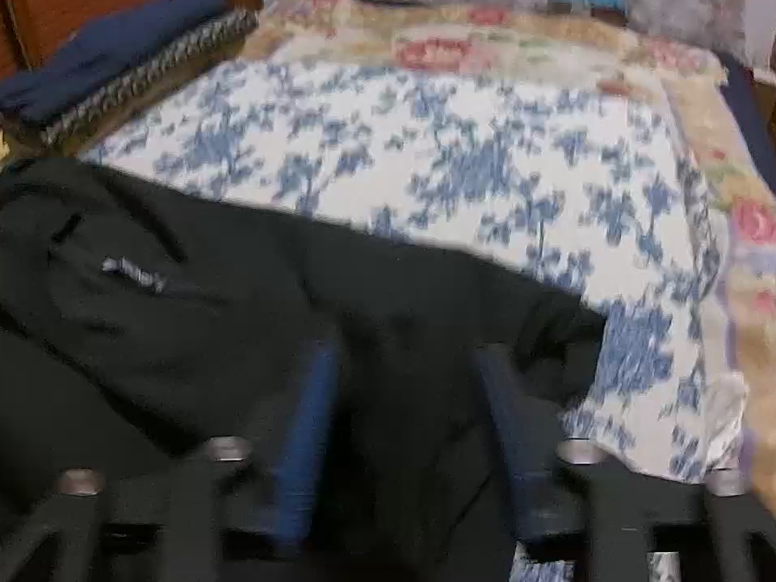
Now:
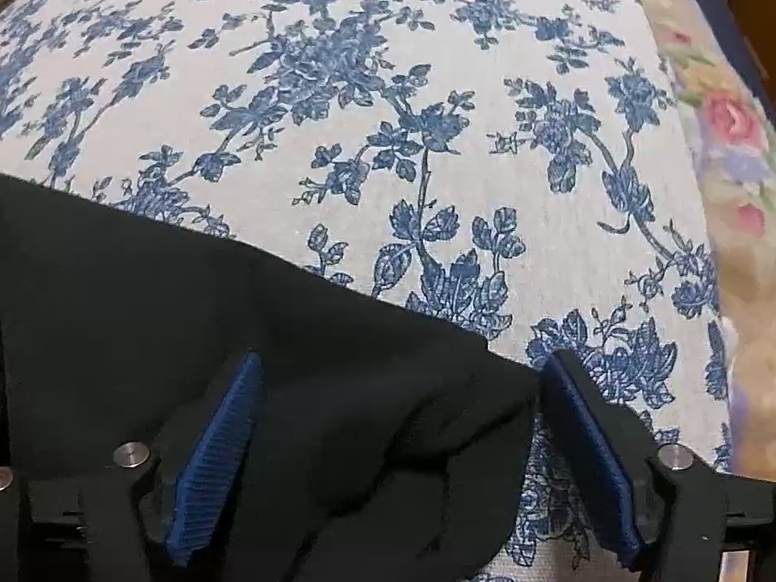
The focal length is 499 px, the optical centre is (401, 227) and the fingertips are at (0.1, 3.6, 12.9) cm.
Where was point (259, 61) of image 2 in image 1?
[436, 164]
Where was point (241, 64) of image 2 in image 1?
[425, 164]
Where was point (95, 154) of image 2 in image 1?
[334, 206]
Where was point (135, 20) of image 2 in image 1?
[331, 121]
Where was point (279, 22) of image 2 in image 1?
[442, 139]
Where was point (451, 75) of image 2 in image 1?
[552, 182]
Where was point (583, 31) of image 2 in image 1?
[630, 156]
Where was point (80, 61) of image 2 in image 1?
[295, 142]
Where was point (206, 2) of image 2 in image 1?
[385, 116]
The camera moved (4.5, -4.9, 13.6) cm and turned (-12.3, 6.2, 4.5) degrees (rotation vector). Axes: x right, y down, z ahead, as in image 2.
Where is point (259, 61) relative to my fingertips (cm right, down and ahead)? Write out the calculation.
Match in image 1: (436, 164)
Lens distortion: too large to triangulate
Depth: about 20.9 cm
Right of the camera: about -6.4 cm
Down from the camera: about -7.4 cm
Offset = (right, down, depth) - fingertips = (-6.4, -7.4, 20.9) - (0.1, 3.6, 12.9) = (-6.5, -11.0, 8.0) cm
Is that point where the fingertips would close? no
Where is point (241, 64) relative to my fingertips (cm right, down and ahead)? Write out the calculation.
Match in image 1: (425, 164)
Lens distortion: too large to triangulate
Depth: about 20.8 cm
Right of the camera: about -7.2 cm
Down from the camera: about -7.3 cm
Offset = (right, down, depth) - fingertips = (-7.2, -7.3, 20.8) - (0.1, 3.6, 12.9) = (-7.3, -10.9, 7.9) cm
Is that point where the fingertips would close? no
